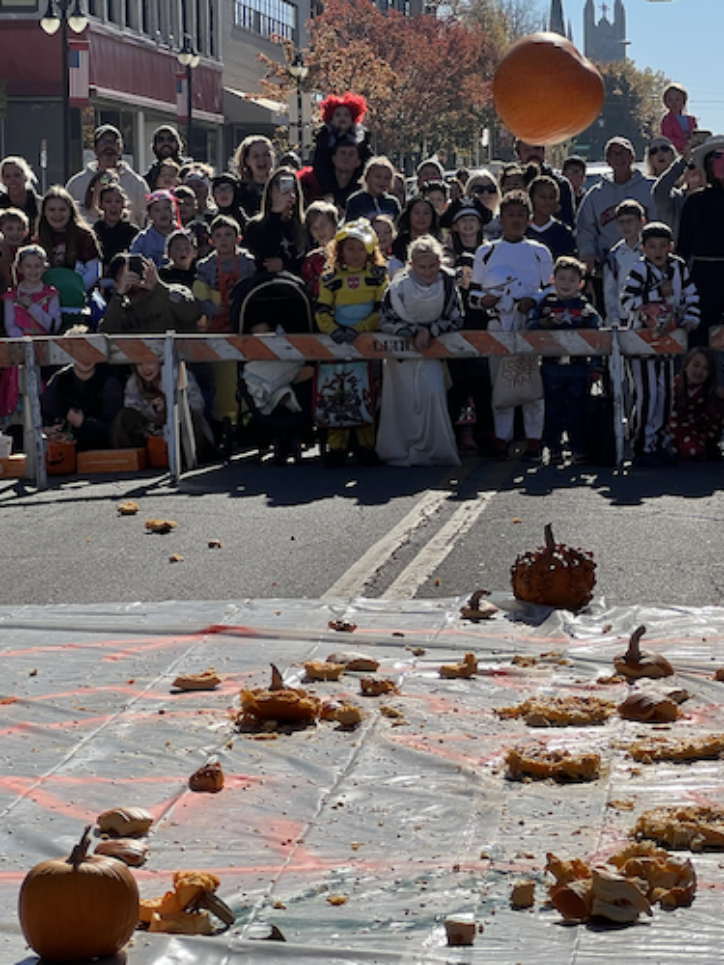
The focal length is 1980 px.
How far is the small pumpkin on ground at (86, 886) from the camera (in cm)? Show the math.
Endpoints: (86, 826), (86, 961)
Real size ≈ 31.9 cm
Size in pixels = 961 − 826 = 135 px
Depth = focal length × real size / size in pixels = 1980 × 31.9 / 135 = 467.9 cm
